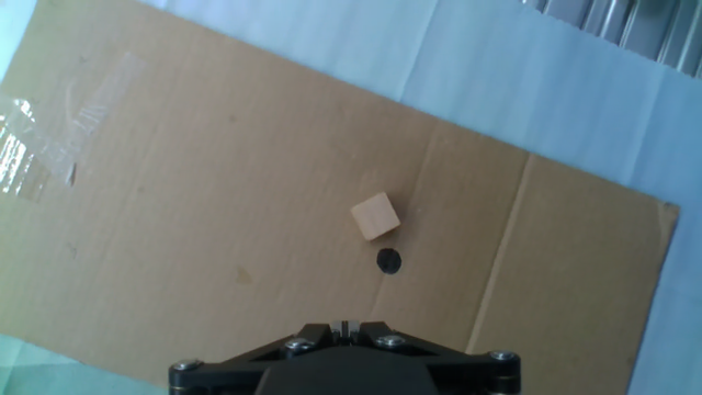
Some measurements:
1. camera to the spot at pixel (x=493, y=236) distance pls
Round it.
42 cm, roughly.
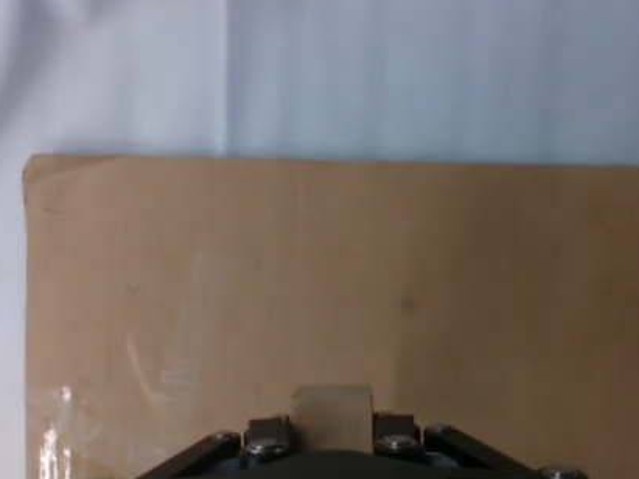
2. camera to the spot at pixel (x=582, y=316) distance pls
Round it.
30 cm, roughly.
